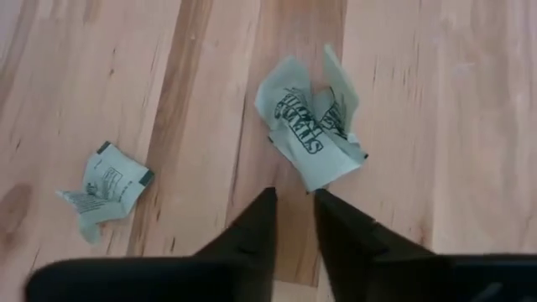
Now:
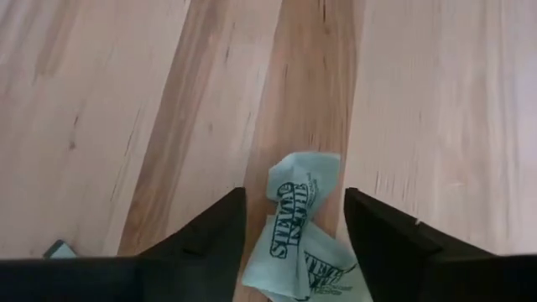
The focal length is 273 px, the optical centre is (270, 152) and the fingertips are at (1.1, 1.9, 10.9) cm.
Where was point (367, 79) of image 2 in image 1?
out of view
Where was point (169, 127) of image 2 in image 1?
[182, 47]
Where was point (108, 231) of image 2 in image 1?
[141, 132]
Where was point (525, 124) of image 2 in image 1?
out of view
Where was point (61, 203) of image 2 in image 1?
[106, 114]
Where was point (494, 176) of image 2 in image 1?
[512, 54]
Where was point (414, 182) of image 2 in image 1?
[416, 66]
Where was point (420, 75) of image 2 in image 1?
out of view
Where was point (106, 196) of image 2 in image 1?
[137, 107]
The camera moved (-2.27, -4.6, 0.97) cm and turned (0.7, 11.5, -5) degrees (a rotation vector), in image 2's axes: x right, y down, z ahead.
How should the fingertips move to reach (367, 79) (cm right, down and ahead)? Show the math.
Same point in image 1: out of view, so can't triangulate
Depth by eye ≈ 13.2 cm
Right of the camera = (x − centre x) × depth ÷ focal length = (367 − 270) × 13.2 ÷ 273 = 4.7 cm
Down from the camera = (y − centre y) × depth ÷ focal length = (79 − 152) × 13.2 ÷ 273 = -3.5 cm
Offset = (right, down, depth) − fingertips = (4.7, -3.5, 13.2) − (1.1, 1.9, 10.9) = (3.6, -5.4, 2.3) cm
Would the fingertips close on that exact spot? no
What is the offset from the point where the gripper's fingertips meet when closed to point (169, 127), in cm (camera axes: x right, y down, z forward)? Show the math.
Same point in image 1: (182, 47)
Lens distortion: small
Without the rotation = (182, 47) rotated by (-0.7, -11.5, 5) degrees = (128, 31)
Disparity in y = 31 − 127 = -96 px
Pixels from centre = 31 − 152 = -121 px
Depth = (focal length × move down − pixels from centre × move ahead) ÷ disparity = (273 × (-4.6) − (-121) × 0.97) ÷ (-96) = (-1255.8 − (-117.37)) ÷ (-96) = -1138.43 ÷ (-96) = 11.9 cm
Right of the camera = (x − centre x) × depth ÷ focal length = (169 − 270) × 11.9 ÷ 273 = -4.4 cm
Down from the camera = (y − centre y) × depth ÷ focal length = (127 − 152) × 11.9 ÷ 273 = -1.1 cm
Offset = (right, down, depth) − fingertips = (-4.4, -1.1, 11.9) − (1.1, 1.9, 10.9) = (-5.5, -3.0, 1.0) cm
Would the fingertips close on that exact spot? no
